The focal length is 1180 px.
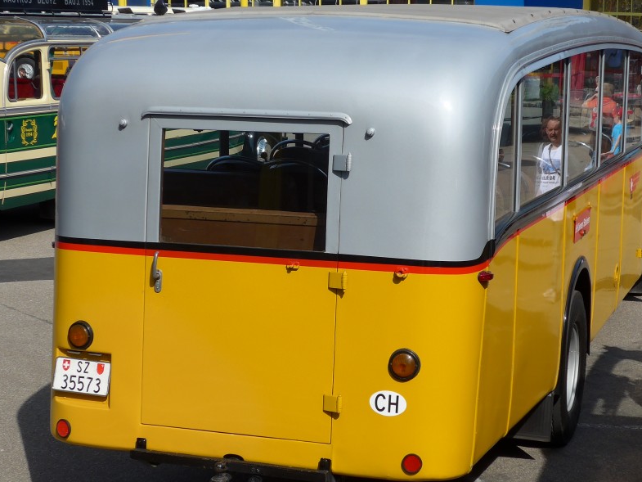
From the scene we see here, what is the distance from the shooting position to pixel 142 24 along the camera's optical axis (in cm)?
621

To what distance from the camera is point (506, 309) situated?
572 cm

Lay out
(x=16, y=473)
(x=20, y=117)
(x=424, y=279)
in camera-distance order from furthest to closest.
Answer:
(x=20, y=117)
(x=16, y=473)
(x=424, y=279)

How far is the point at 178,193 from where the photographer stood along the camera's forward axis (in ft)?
18.5

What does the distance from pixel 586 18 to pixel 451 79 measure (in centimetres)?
256

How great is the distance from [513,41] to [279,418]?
7.05 ft

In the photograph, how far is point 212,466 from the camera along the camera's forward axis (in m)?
5.62

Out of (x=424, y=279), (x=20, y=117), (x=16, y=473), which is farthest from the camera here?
(x=20, y=117)

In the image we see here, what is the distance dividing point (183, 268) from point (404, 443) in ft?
4.31

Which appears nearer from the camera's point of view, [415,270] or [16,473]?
[415,270]

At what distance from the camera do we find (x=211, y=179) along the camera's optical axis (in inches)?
222

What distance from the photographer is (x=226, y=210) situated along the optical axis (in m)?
5.58

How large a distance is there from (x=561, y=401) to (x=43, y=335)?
4.71 meters

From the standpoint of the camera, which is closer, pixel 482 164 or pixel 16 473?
pixel 482 164

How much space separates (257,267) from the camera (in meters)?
5.44

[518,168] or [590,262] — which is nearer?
[518,168]

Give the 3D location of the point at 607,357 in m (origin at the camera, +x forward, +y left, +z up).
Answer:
(9.27, -2.28, -0.92)

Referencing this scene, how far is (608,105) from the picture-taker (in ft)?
27.0

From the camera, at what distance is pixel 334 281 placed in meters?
5.31

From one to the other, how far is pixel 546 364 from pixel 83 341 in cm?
257

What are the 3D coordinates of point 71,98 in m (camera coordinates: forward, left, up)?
(5.78, 1.21, 0.69)

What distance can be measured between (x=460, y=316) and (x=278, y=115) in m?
1.22

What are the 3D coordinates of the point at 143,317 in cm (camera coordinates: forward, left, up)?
(565, 85, -36)
